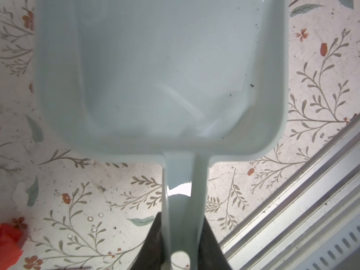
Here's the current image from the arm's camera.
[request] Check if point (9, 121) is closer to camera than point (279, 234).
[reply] yes
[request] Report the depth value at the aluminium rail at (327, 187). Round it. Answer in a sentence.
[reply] That's 7 inches.
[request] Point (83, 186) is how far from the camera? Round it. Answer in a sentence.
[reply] I'd estimate 6 inches.
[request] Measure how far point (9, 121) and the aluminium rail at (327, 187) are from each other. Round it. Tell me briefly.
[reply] Looks like 13 inches.
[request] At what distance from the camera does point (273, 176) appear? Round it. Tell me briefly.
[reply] About 7 inches.
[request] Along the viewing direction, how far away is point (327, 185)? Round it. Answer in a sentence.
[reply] I'd estimate 7 inches.
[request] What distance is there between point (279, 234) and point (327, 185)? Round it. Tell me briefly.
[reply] Somewhere around 3 inches.
